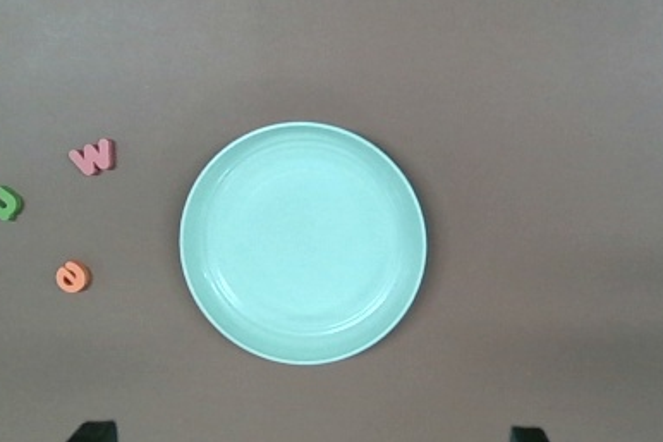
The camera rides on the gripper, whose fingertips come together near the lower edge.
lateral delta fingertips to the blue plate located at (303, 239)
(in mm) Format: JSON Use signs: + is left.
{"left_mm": 35}
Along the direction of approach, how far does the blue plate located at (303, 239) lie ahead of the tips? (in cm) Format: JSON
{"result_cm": 39.1}
